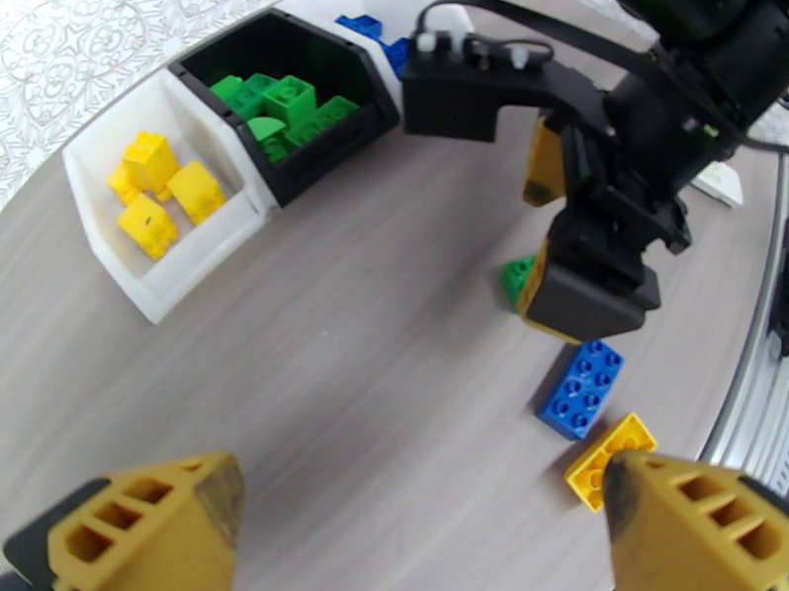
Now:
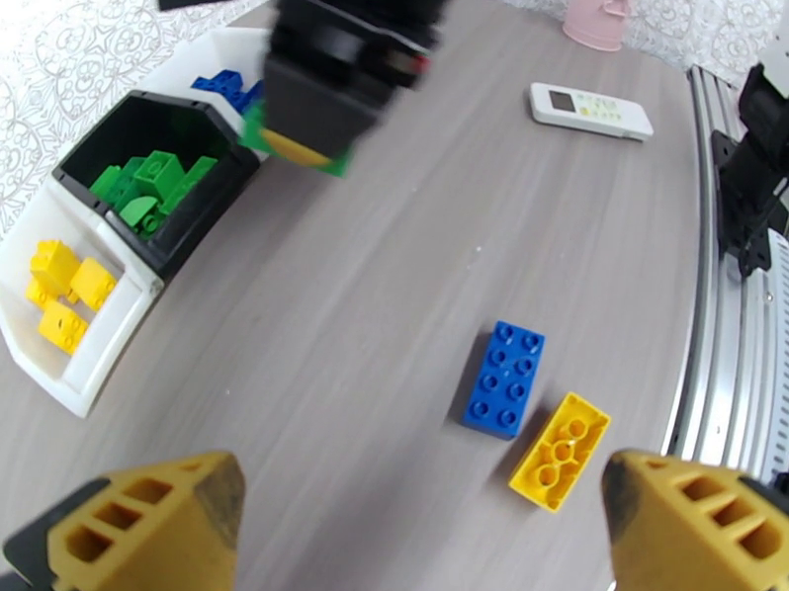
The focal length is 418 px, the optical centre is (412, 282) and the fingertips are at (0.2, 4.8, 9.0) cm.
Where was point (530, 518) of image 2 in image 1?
[569, 512]
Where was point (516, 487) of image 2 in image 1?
[571, 483]
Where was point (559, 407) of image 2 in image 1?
[620, 423]
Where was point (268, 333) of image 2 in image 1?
[378, 287]
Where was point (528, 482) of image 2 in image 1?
[580, 481]
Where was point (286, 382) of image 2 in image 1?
[387, 339]
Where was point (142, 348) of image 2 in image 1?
[234, 269]
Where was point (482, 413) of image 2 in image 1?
[561, 411]
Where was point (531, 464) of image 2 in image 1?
[587, 466]
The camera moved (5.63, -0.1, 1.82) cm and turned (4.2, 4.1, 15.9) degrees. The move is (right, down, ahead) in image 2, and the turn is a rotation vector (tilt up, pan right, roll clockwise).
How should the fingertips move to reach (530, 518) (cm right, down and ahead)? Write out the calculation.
Same point in image 1: (569, 512)
Lens distortion: too large to triangulate
Depth ~ 20.0 cm
Right of the camera ~ 6.7 cm
Down from the camera ~ 13.4 cm
Offset = (right, down, depth) - fingertips = (6.7, 13.4, 20.0) - (0.2, 4.8, 9.0) = (6.5, 8.6, 11.0) cm
Is that point where the fingertips would close? no
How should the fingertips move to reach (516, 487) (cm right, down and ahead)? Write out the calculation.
Same point in image 1: (571, 483)
Lens distortion: too large to triangulate
Depth ~ 18.9 cm
Right of the camera ~ 5.3 cm
Down from the camera ~ 10.5 cm
Offset = (right, down, depth) - fingertips = (5.3, 10.5, 18.9) - (0.2, 4.8, 9.0) = (5.1, 5.7, 9.9) cm
Is that point where the fingertips would close? no
